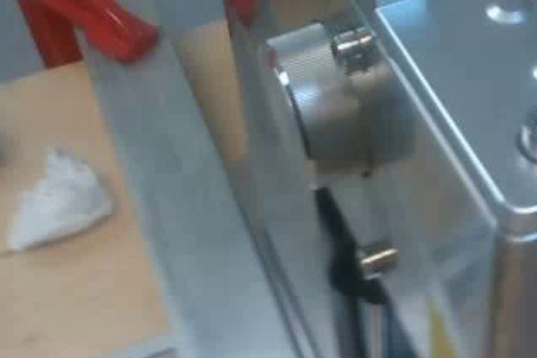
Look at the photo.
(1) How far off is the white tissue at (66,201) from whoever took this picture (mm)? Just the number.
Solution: 568
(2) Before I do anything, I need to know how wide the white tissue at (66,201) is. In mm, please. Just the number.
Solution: 38
